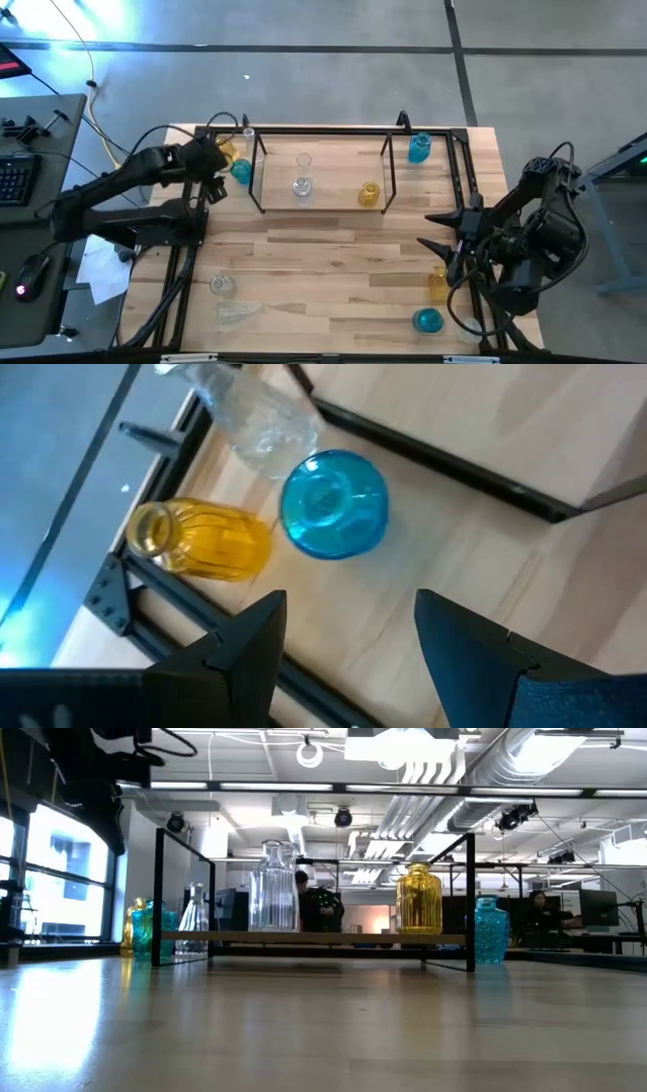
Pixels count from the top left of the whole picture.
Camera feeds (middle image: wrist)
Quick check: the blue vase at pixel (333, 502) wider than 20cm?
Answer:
nope
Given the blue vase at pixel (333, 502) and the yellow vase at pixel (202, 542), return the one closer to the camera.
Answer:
the blue vase
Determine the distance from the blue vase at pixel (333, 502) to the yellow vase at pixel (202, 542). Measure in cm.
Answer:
9.7cm
